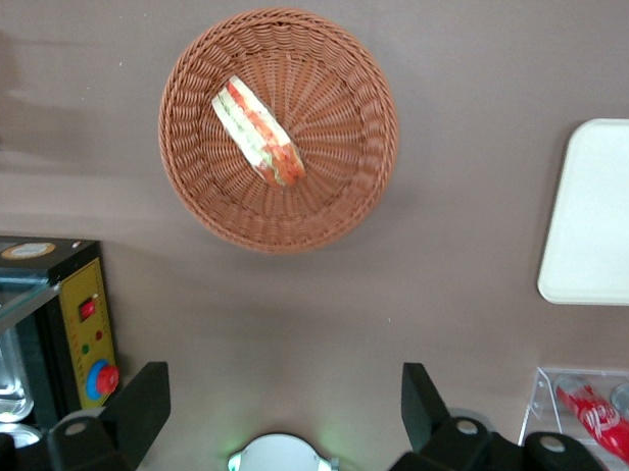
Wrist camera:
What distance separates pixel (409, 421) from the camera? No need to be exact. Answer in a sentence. From the lens, pixel (409, 421) is about 13 centimetres away.
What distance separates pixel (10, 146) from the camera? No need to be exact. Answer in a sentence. From the lens, pixel (10, 146) is about 56 centimetres away.
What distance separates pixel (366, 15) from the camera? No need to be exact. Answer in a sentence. From the lens, pixel (366, 15) is about 49 centimetres away.
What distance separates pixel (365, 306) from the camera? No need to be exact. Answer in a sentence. From the lens, pixel (365, 306) is about 61 centimetres away.
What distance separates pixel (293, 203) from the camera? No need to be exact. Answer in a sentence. From the lens, pixel (293, 203) is about 55 centimetres away.
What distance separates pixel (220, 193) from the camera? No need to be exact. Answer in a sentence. From the lens, pixel (220, 193) is about 55 centimetres away.
